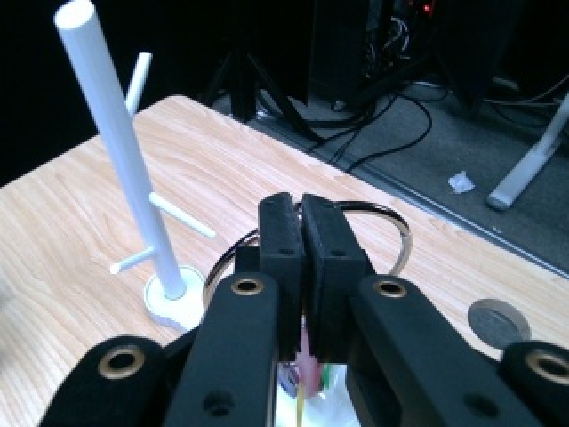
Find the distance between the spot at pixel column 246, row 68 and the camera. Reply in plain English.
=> The spot at pixel column 246, row 68 sits about 151.4 cm away.
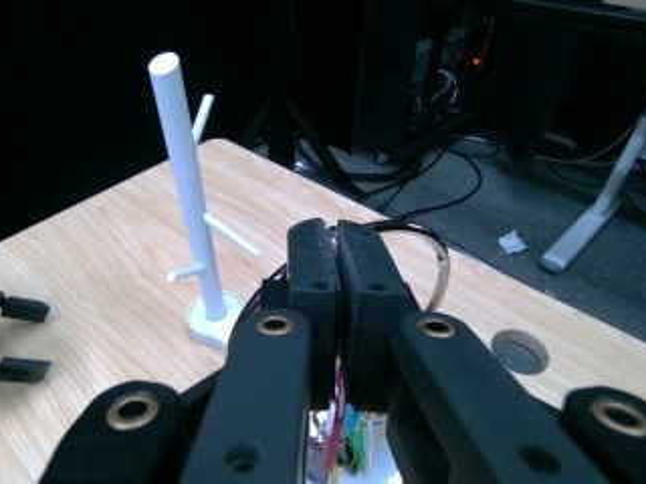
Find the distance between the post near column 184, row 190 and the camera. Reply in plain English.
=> The post near column 184, row 190 sits about 32.6 cm away.
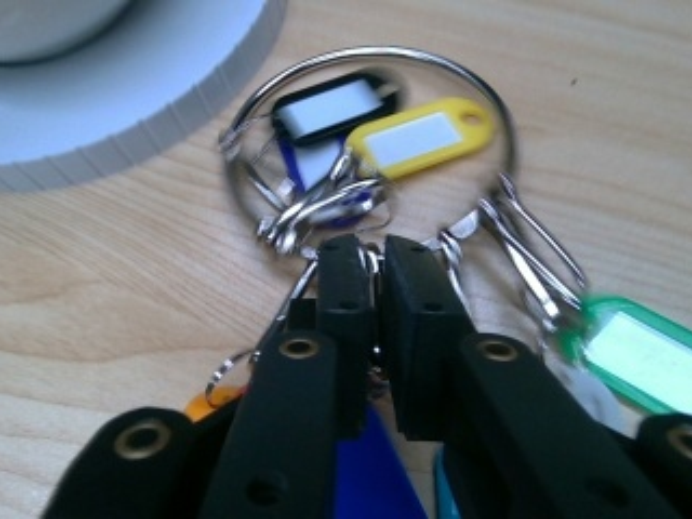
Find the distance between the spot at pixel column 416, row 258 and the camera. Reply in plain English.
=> The spot at pixel column 416, row 258 sits about 9.6 cm away.
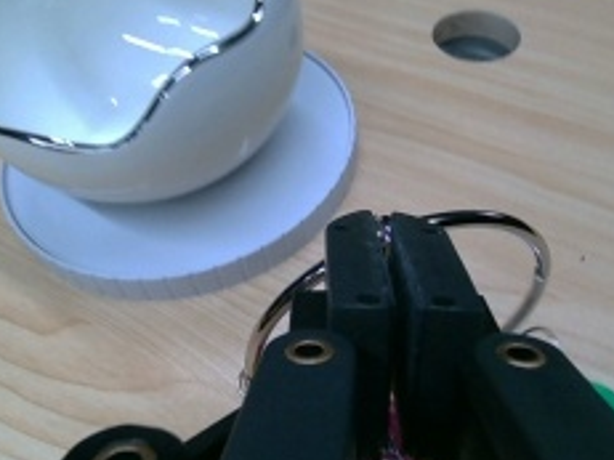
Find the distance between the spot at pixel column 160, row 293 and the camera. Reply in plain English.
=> The spot at pixel column 160, row 293 sits about 23.4 cm away.
